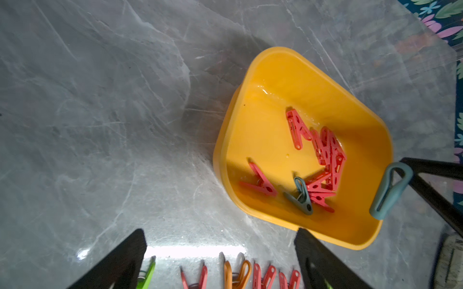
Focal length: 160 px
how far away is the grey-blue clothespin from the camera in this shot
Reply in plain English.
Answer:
Estimated at 14.7 centimeters.
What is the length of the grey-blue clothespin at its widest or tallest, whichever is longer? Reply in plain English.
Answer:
About 5.5 centimeters.
